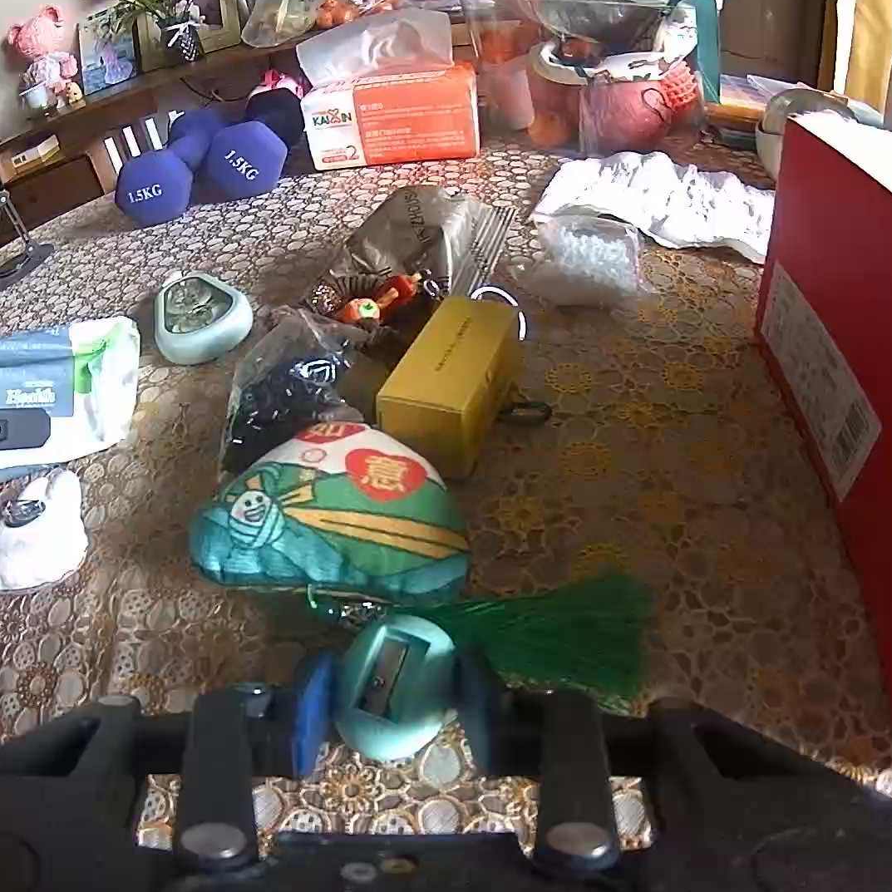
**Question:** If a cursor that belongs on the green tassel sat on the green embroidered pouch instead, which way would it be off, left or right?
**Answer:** Left

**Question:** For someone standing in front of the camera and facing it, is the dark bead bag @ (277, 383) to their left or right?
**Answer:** Right

